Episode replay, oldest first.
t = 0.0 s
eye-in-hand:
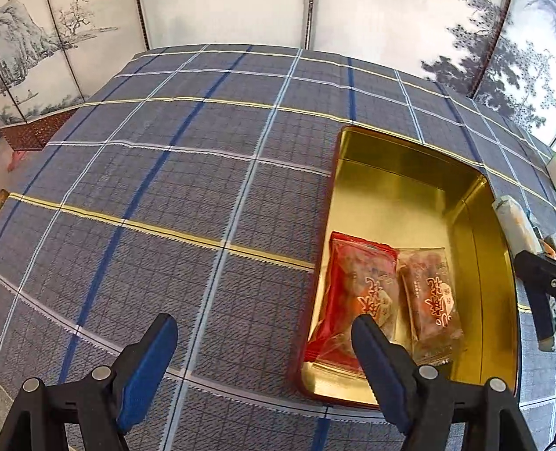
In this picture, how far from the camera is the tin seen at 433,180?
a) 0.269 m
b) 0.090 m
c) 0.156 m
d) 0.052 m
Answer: a
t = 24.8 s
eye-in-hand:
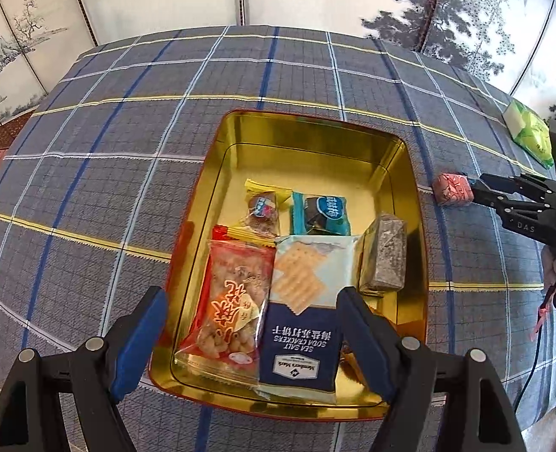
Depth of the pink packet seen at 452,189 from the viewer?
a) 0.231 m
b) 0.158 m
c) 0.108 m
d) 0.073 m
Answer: a
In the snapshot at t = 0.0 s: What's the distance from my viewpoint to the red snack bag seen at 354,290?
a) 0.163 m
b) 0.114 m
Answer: a
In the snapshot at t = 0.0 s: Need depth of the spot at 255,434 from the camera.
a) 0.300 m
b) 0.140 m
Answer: b
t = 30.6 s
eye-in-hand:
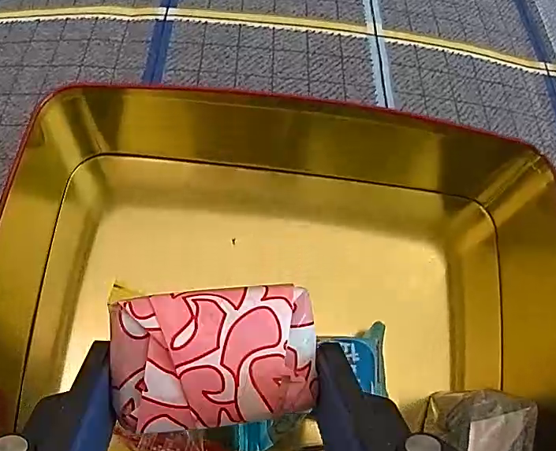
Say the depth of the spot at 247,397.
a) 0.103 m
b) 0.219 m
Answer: a
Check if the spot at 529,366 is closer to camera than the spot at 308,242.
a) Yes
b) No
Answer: a
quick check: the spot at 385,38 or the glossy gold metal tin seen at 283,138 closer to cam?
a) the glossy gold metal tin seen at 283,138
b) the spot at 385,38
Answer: a
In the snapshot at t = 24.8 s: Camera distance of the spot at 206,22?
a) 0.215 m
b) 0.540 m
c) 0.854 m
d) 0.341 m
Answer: b
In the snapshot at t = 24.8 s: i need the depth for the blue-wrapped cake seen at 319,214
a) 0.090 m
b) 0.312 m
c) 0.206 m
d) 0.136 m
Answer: c
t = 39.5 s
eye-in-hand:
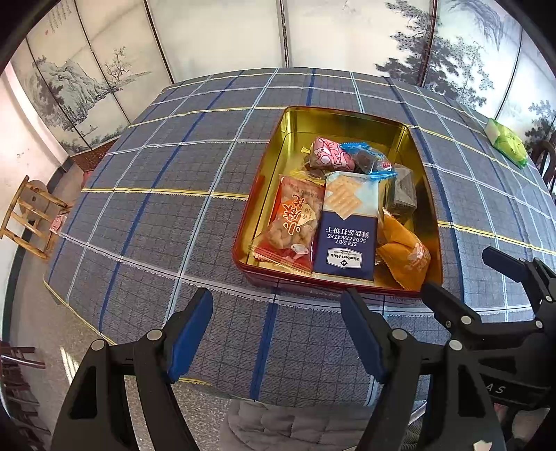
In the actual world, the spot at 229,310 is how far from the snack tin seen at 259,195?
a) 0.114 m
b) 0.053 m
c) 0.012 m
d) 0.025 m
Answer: a
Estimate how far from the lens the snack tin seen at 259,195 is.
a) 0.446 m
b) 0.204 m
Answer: b
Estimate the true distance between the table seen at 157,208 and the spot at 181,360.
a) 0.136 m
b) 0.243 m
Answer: b
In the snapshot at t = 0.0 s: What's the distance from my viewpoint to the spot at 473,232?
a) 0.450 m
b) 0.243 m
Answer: b
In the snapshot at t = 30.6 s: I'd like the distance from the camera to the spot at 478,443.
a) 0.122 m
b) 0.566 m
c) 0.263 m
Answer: a
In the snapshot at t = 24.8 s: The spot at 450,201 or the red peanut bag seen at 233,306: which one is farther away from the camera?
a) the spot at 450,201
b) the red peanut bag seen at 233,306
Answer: a
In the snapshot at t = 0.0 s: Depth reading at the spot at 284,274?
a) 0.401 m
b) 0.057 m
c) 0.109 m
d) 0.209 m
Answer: d
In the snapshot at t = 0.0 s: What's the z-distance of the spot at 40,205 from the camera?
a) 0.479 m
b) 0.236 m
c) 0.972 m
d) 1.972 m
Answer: b
